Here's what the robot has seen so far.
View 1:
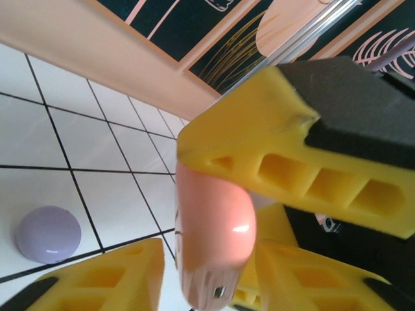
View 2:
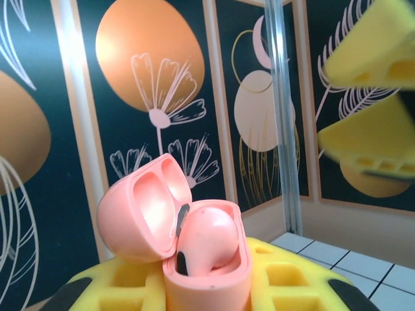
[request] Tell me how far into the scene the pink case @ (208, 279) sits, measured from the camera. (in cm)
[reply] 5.5 centimetres
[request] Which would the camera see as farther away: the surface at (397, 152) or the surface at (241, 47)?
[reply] the surface at (241, 47)
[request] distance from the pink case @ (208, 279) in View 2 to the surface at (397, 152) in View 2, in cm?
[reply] 14.9 centimetres
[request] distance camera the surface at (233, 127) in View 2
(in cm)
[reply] 72.7 centimetres
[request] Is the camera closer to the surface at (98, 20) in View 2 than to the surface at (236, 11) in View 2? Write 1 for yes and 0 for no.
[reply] 1
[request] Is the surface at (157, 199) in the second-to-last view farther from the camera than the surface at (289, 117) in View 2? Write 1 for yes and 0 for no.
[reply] 0
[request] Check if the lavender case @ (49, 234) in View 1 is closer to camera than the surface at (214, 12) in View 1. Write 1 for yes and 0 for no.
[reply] 1
